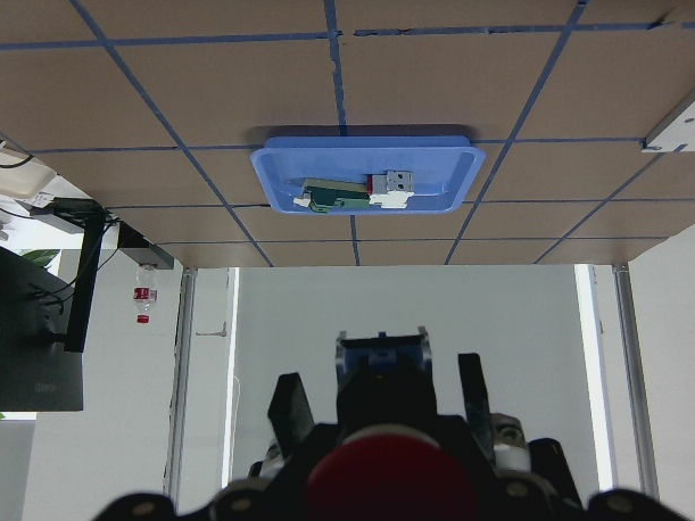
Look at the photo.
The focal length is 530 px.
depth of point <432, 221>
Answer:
1095 mm
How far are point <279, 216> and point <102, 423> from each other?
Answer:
1953 mm
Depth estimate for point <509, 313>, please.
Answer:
2468 mm
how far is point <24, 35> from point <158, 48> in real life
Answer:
134 mm
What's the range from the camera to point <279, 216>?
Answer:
1069 mm
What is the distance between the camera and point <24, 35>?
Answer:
537 mm
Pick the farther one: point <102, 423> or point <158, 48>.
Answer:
Point <102, 423>
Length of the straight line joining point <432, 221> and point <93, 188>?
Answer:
645 mm
